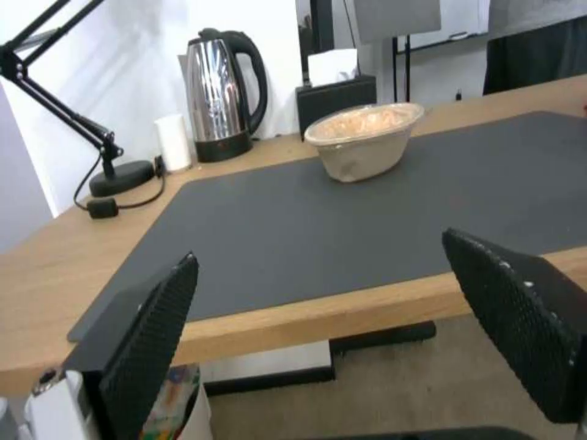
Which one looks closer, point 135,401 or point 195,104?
point 135,401

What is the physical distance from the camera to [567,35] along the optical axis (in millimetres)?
1008

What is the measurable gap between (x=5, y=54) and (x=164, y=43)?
0.325 meters

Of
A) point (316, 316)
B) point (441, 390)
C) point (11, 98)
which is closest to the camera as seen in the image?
point (316, 316)

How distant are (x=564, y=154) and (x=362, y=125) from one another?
11.93 inches

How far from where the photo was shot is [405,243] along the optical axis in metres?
0.316

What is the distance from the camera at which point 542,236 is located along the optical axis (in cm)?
28.8

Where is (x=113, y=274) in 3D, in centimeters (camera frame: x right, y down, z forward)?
(-21.9, 4.7, 35.2)

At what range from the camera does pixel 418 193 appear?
0.411 metres

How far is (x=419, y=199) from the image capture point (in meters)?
0.396

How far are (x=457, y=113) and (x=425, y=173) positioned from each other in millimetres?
388

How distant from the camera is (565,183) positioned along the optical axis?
0.370 metres

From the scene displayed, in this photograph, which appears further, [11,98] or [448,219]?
[11,98]

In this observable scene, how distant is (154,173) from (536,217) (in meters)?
0.734

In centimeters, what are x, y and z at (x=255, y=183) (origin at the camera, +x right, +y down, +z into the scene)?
(-7.7, -5.5, 55.2)

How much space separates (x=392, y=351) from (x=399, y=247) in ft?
3.777

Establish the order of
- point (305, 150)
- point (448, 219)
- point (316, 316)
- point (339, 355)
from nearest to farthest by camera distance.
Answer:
point (316, 316)
point (448, 219)
point (305, 150)
point (339, 355)

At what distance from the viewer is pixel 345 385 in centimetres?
123.0

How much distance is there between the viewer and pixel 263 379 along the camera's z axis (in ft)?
4.227

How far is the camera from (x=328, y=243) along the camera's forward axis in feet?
1.113

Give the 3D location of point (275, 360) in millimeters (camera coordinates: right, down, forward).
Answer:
(-93, 449, 1291)

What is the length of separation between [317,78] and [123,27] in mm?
521

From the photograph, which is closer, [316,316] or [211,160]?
[316,316]
